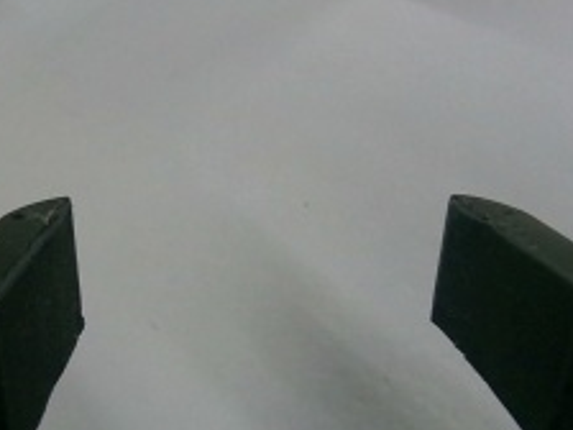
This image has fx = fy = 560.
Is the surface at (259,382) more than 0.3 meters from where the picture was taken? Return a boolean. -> false
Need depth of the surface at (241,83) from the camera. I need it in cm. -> I'd estimate 21.1 centimeters.
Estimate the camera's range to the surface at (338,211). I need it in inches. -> The depth is 6.8 inches.
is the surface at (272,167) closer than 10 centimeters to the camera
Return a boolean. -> false
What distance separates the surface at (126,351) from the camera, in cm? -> The surface at (126,351) sits about 15.4 centimeters away.
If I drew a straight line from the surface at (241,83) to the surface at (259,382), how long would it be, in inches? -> Around 4.5 inches, point to point.
